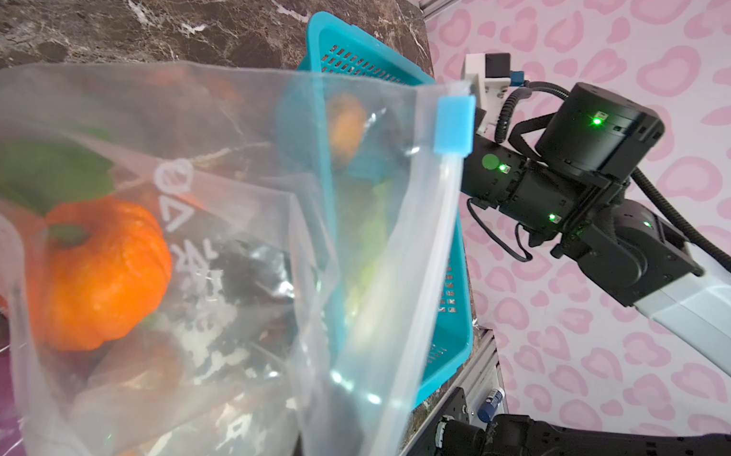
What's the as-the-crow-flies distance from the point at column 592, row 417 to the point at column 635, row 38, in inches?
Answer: 27.1 in.
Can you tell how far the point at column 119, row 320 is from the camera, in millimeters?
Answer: 144 mm.
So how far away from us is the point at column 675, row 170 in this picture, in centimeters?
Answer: 60.3 cm.
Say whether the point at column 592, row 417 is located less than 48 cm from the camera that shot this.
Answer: No.
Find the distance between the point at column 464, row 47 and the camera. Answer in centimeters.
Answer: 74.3 cm.
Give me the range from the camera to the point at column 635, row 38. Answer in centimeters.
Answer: 59.3 cm.
